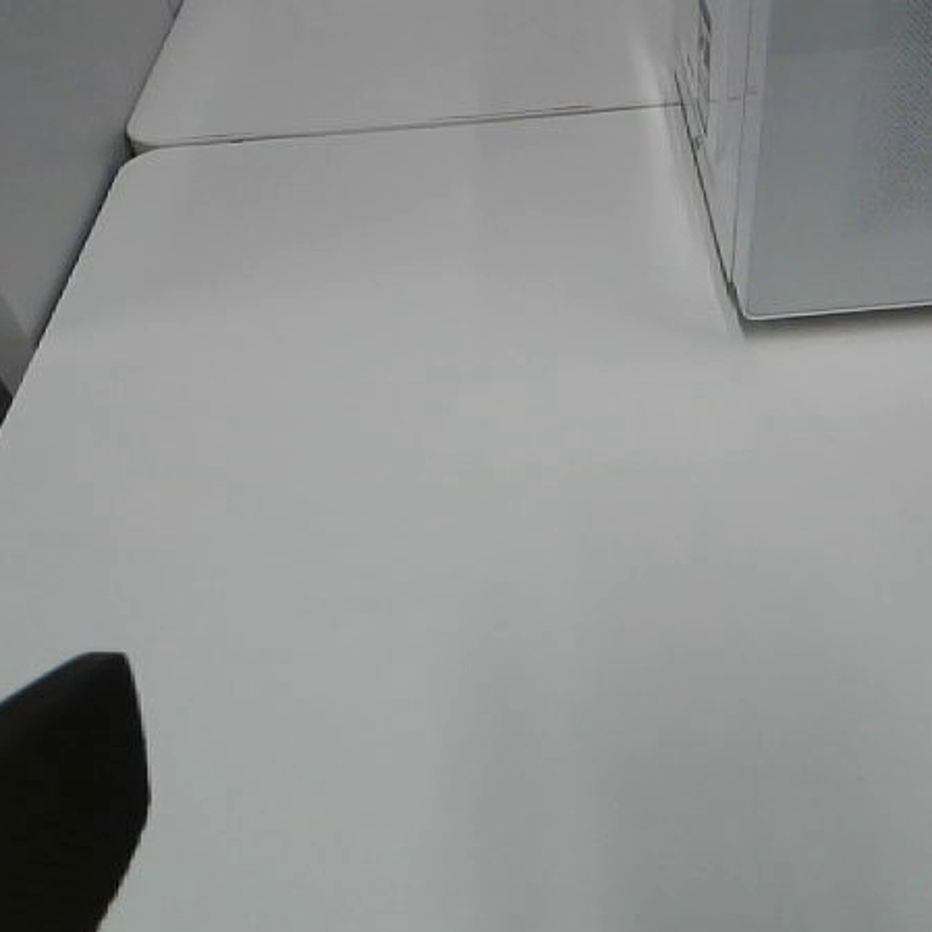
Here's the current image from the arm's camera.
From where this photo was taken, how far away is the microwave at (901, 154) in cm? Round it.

43 centimetres

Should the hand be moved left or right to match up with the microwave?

right

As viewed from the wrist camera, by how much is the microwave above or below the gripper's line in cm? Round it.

4 centimetres up

